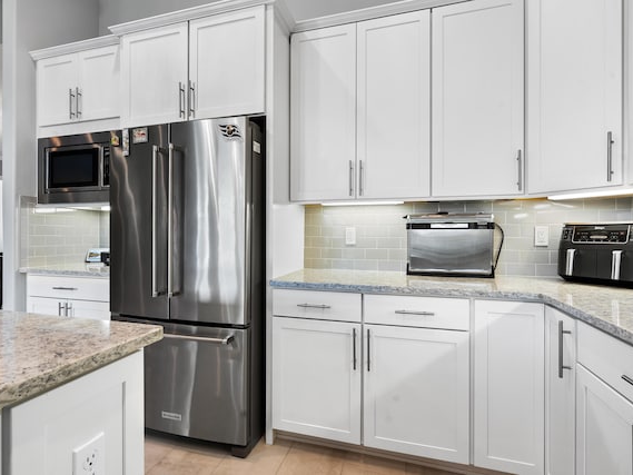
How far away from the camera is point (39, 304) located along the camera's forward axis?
2.59 m

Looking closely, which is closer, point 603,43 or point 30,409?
point 30,409

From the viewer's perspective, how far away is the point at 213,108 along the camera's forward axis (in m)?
2.17

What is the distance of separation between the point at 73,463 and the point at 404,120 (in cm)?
205

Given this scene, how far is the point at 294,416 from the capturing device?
2039mm

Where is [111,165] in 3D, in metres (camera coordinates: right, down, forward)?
(-1.18, -0.42, 2.17)

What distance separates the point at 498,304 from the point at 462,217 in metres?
0.61

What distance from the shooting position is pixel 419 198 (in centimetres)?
217

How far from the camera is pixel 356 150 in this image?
7.33 ft

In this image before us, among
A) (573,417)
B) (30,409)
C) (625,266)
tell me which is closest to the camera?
(30,409)

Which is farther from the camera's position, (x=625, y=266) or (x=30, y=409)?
(x=625, y=266)

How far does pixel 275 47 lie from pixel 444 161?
1.12 metres

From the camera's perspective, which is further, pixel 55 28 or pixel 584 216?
pixel 55 28

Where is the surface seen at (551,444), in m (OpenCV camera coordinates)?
(0.99, 0.87, 1.64)

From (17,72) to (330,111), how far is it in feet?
7.53

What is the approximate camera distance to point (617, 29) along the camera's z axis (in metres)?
1.52

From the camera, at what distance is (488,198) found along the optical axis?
6.82 feet

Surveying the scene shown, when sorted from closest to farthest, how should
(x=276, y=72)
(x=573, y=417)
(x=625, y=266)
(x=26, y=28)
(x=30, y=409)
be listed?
(x=30, y=409) → (x=573, y=417) → (x=625, y=266) → (x=276, y=72) → (x=26, y=28)

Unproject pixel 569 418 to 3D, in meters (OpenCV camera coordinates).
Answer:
(0.95, 0.68, 1.47)

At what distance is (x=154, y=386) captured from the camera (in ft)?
6.87

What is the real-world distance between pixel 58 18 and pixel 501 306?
3717 millimetres

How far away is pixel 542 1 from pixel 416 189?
1.05 m

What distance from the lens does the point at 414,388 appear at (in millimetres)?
1852
